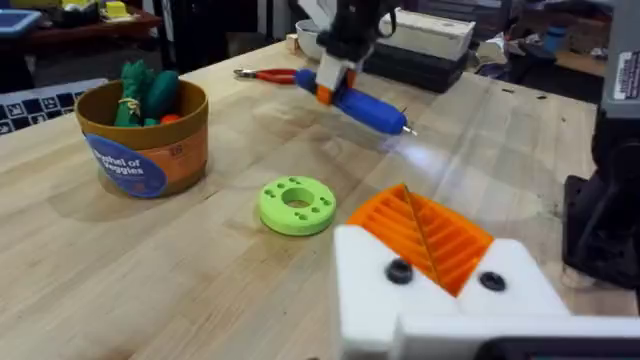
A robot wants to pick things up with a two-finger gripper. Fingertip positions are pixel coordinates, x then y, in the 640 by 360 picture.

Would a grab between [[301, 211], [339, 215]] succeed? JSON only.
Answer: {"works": true}

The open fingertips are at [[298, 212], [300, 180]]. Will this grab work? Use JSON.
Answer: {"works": true}

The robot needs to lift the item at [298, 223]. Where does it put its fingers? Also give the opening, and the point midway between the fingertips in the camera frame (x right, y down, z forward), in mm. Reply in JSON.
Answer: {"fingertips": [[258, 227], [338, 221]], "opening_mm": 90, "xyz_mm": [-20, 45, 404]}

